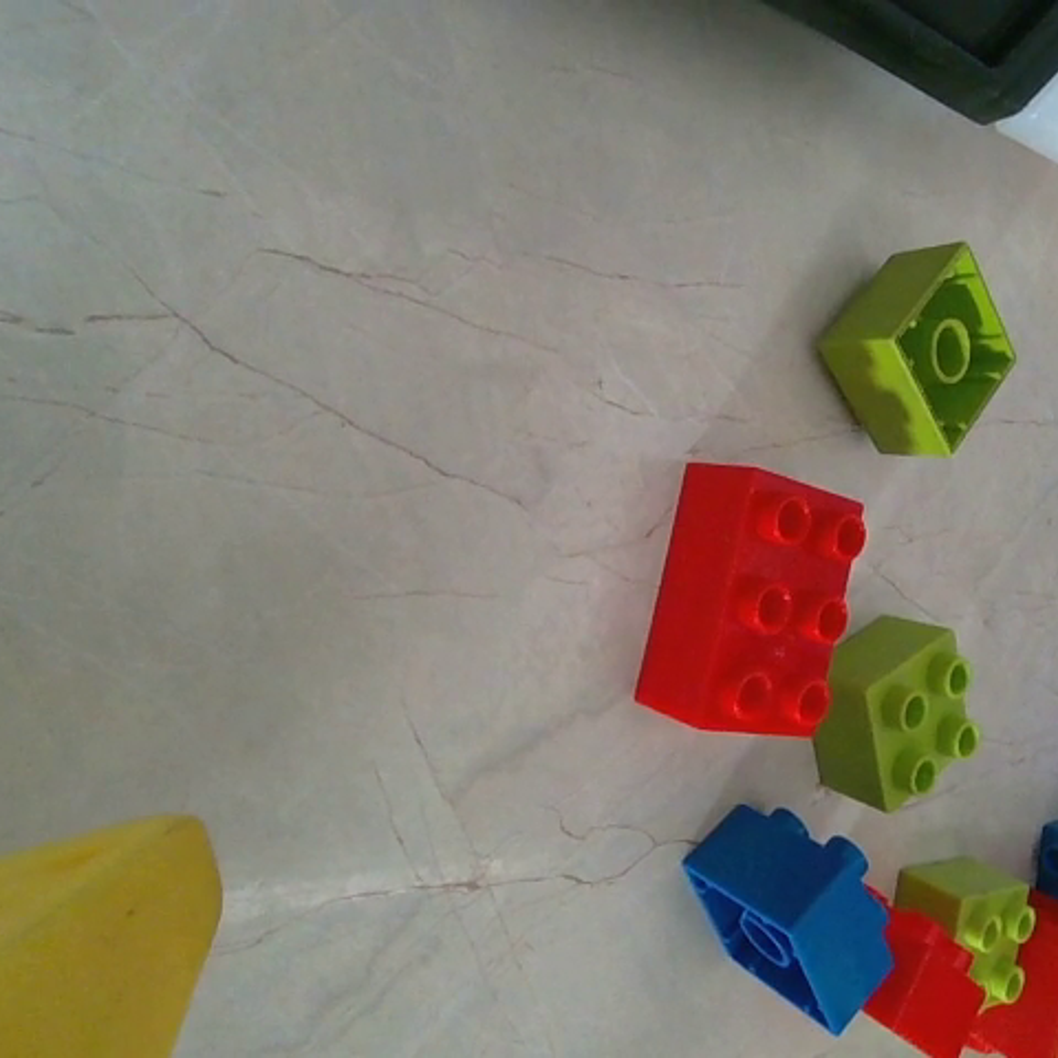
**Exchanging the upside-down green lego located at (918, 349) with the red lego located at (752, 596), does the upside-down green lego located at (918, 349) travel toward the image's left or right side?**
left

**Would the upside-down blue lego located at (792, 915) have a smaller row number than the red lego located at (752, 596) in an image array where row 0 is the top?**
no

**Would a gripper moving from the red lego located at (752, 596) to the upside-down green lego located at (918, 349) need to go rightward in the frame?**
yes

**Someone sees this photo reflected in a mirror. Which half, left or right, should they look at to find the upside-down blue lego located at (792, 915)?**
left

